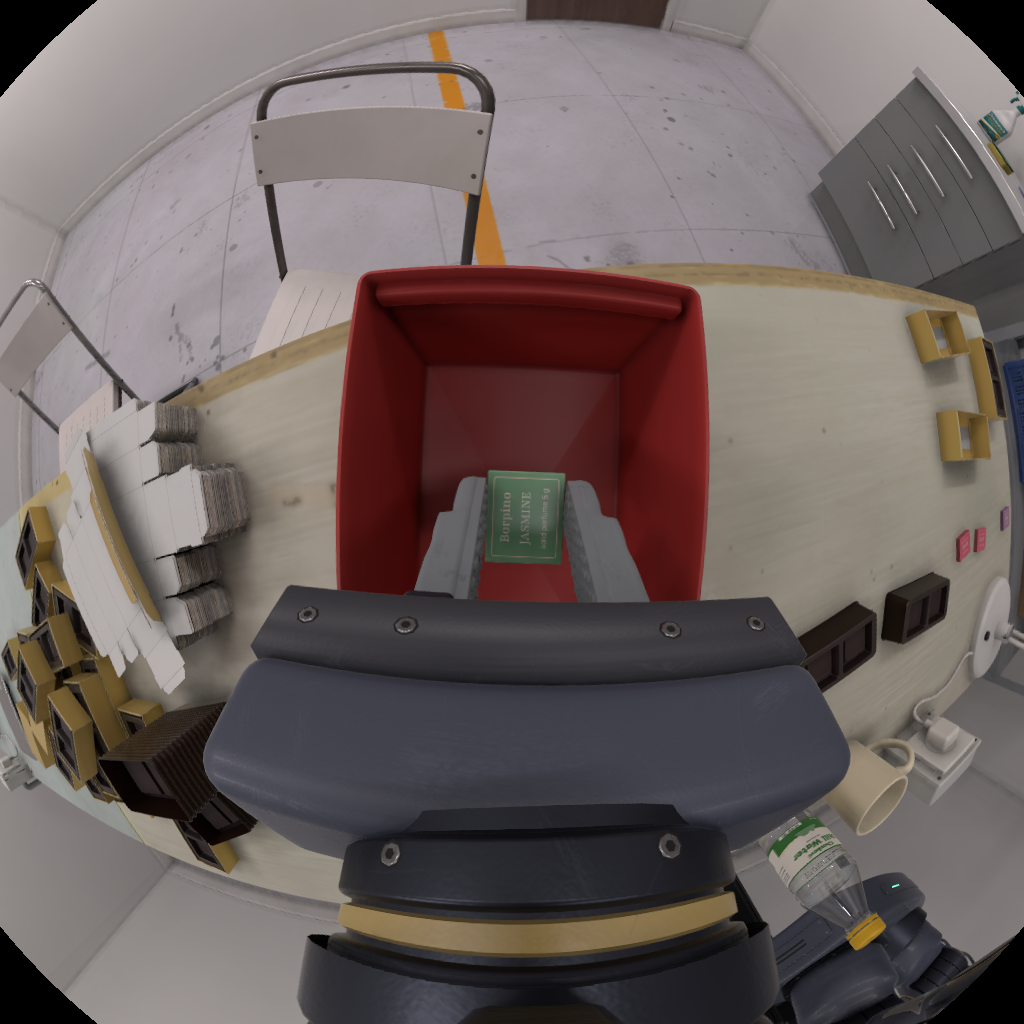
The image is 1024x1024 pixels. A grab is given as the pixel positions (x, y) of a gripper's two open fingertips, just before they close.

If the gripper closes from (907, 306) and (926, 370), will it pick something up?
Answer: Yes

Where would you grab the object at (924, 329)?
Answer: [[907, 307], [926, 369]]

